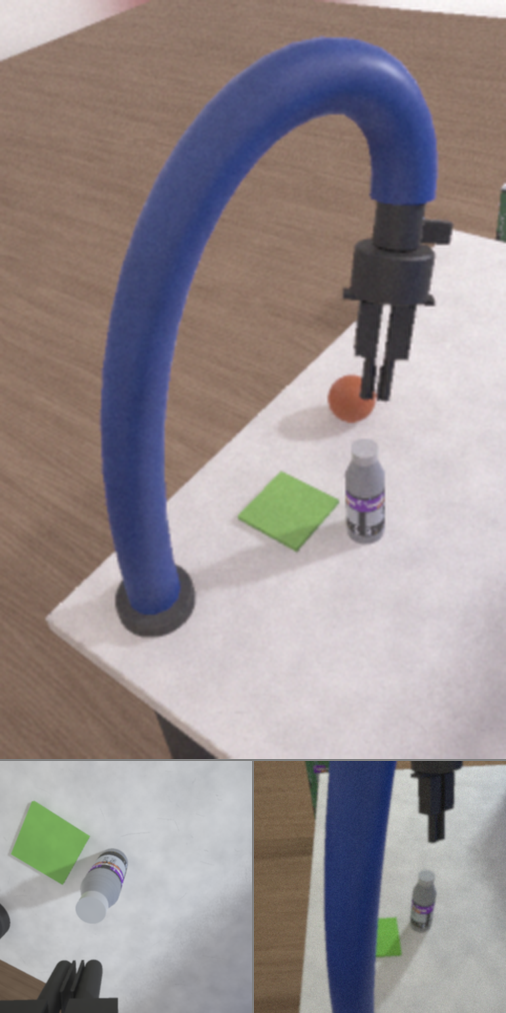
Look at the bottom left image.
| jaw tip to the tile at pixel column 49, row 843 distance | 233 mm. |
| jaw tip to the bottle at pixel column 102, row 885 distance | 101 mm. |
